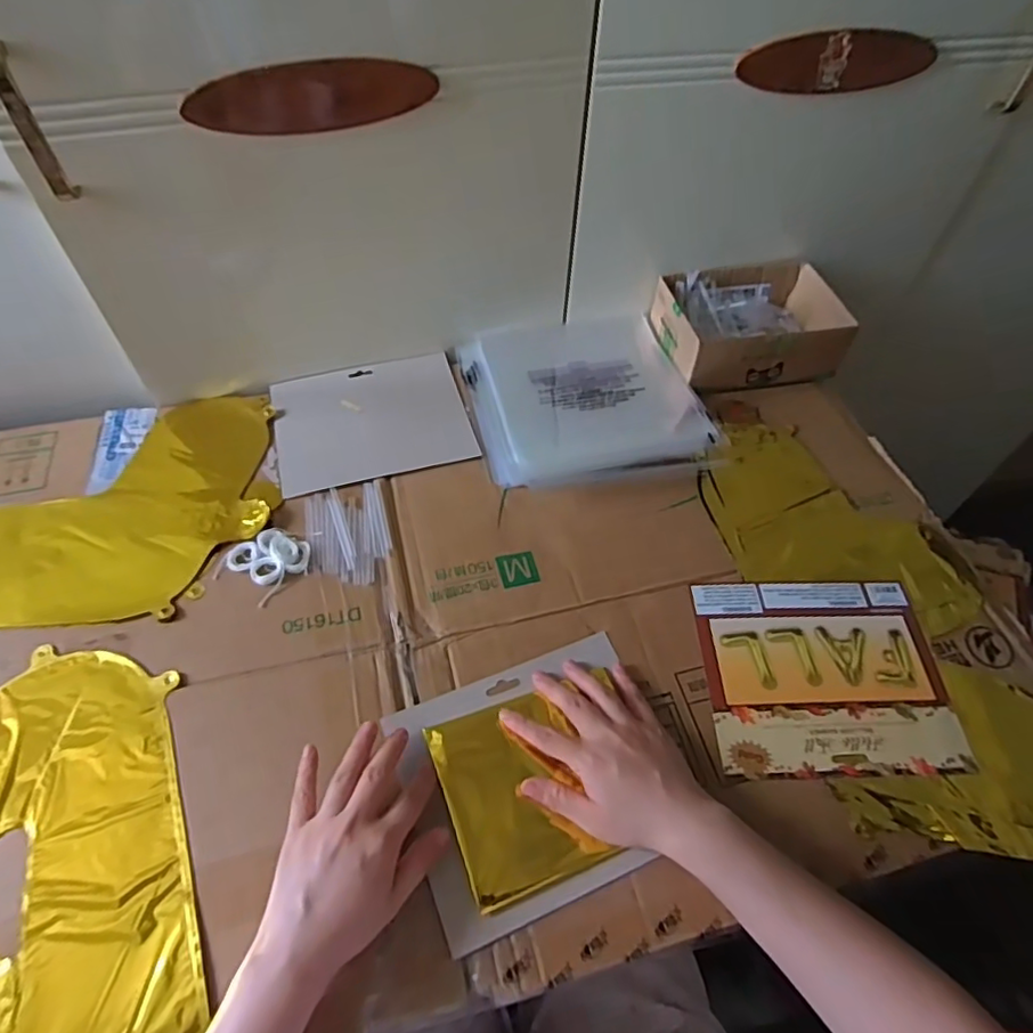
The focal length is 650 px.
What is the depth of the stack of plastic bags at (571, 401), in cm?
69.4
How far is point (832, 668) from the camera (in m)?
0.523
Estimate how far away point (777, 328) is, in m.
0.700
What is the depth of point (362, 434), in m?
0.669
